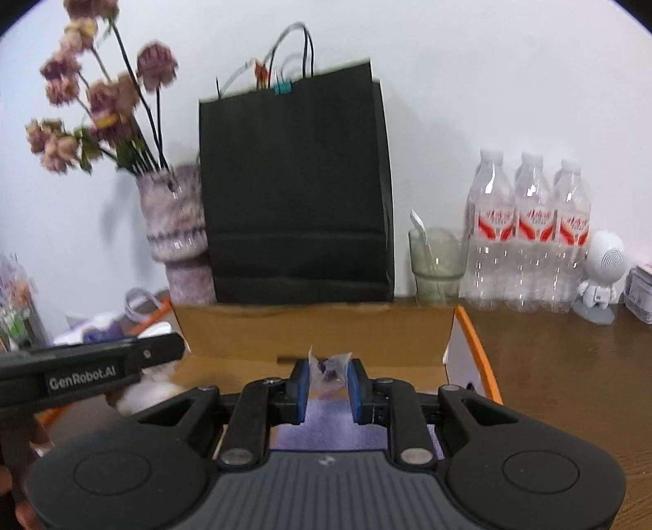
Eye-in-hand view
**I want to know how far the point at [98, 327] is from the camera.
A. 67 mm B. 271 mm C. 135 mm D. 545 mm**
B

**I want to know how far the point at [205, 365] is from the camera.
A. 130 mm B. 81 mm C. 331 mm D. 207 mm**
C

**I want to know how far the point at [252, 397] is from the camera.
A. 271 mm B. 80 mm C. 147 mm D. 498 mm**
B

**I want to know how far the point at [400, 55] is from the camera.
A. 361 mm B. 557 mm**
A

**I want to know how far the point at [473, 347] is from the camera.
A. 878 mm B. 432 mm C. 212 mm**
C

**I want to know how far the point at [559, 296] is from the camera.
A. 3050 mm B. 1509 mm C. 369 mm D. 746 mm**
C

